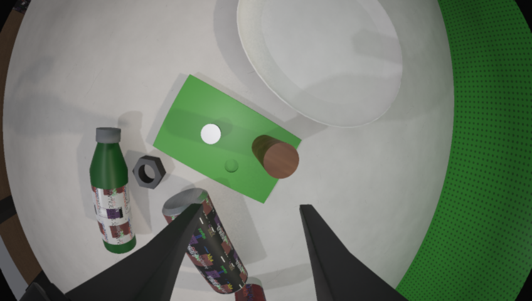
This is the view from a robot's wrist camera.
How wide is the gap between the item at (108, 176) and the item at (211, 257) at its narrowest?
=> 47 mm
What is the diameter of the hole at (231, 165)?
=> 15 mm
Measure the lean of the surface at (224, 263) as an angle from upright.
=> 57°
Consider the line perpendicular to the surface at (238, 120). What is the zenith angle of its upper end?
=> 0°
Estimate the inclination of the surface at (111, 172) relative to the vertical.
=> 40°
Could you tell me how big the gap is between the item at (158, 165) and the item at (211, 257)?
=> 19 mm
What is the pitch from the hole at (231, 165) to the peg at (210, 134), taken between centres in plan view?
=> 40 mm
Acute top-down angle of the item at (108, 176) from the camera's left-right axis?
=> 81°
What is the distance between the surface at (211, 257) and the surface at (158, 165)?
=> 110 mm
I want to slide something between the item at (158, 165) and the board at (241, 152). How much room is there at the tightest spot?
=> 11 mm
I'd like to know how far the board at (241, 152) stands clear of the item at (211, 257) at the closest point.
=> 14 mm
